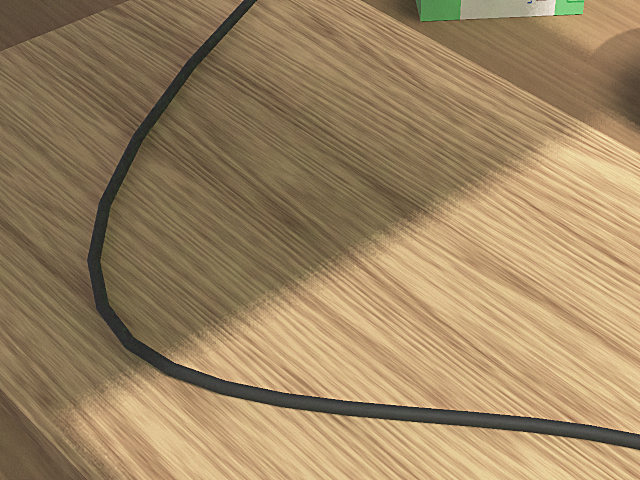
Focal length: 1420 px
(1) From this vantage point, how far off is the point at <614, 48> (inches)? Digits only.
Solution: 23
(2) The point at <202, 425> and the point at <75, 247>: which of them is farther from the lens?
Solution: point at <75, 247>
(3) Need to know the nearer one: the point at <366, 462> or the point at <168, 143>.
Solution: point at <366, 462>
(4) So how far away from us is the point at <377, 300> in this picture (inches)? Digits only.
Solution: 18
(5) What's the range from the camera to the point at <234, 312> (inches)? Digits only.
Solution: 18
